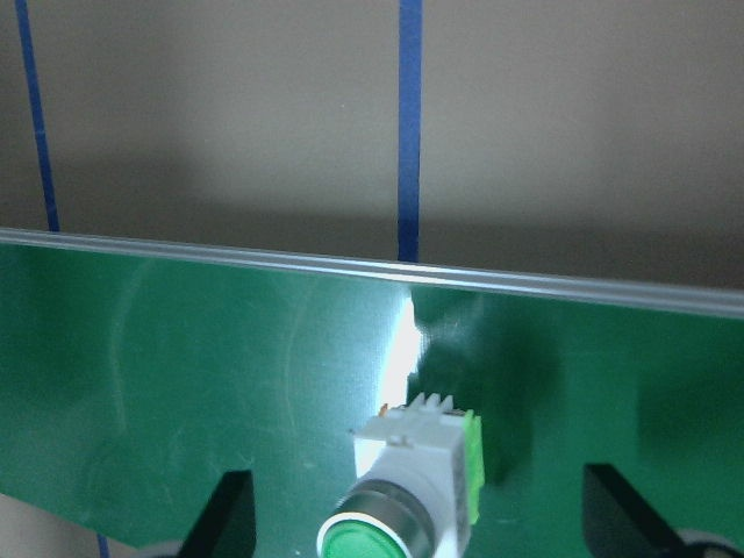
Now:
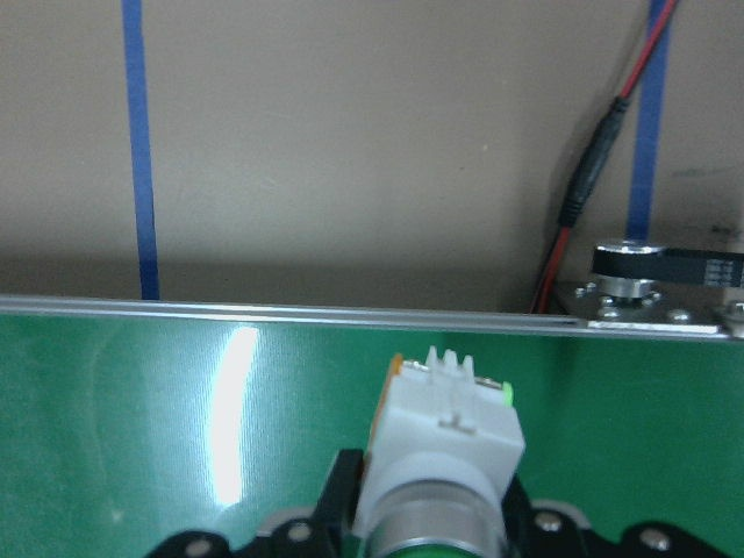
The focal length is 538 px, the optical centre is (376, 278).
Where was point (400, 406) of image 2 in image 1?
moved
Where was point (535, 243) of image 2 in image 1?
out of view
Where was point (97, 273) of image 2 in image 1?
[351, 228]
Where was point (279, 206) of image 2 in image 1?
[574, 151]
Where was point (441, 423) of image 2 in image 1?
moved
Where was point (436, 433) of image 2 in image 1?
moved
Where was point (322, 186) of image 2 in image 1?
[637, 124]
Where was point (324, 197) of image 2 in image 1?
[639, 138]
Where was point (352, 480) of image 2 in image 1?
on the gripper
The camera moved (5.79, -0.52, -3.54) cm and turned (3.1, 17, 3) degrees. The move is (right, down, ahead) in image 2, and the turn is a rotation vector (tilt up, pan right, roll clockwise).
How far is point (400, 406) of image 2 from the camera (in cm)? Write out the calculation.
In image 1: it moved, so can't triangulate
Estimated depth ≈ 13.1 cm
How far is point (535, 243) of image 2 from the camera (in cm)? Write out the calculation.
In image 1: out of view, so can't triangulate
Estimated depth ≈ 25.5 cm
